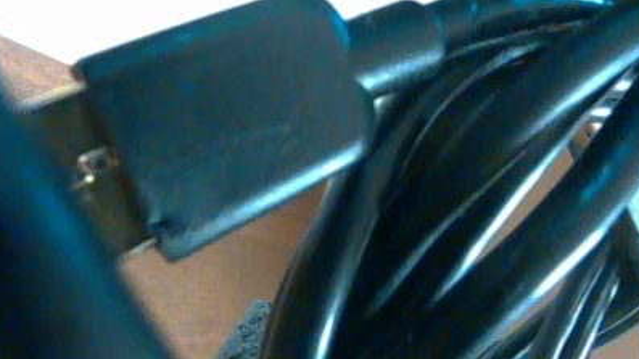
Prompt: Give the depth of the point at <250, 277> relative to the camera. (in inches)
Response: 28.7 inches

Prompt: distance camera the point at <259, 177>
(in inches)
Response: 2.3 inches

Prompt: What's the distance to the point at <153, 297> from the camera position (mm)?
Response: 577 millimetres

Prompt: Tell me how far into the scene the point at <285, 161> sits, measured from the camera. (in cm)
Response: 6.0 centimetres

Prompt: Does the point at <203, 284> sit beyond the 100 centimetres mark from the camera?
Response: no

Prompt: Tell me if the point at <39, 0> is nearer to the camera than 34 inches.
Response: yes

